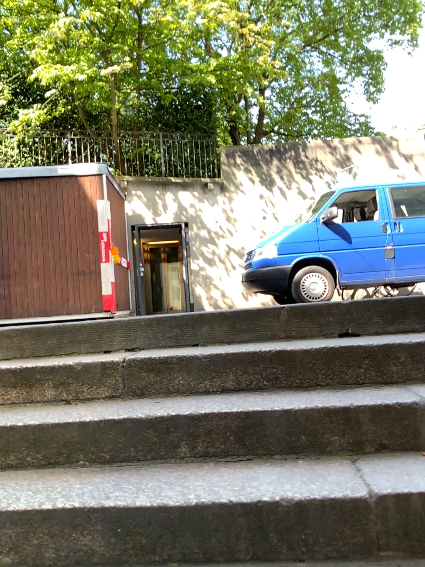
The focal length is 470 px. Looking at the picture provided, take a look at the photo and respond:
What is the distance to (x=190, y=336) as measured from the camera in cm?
225

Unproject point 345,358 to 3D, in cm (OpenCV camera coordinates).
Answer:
(53, 31, 187)

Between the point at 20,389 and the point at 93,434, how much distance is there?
0.51m

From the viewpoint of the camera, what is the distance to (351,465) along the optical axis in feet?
4.74

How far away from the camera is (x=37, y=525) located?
133 centimetres

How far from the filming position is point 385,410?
1.56 m

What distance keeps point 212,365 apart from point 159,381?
228mm

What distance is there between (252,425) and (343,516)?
0.42m

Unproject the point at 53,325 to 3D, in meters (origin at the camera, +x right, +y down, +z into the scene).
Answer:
(-0.81, 0.22, 2.37)

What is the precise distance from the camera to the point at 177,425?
1619mm

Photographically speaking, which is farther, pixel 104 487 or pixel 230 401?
pixel 230 401

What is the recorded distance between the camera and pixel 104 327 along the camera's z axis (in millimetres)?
2314

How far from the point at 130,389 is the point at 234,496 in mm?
761

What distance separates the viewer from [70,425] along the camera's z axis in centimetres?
166

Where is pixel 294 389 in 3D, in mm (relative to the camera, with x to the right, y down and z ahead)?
(319, 425, 1853)

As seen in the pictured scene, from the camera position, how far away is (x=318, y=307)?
221 centimetres

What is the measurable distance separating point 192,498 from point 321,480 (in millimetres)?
370

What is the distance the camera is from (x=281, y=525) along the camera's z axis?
4.15 ft

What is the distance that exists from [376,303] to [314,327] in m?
0.32
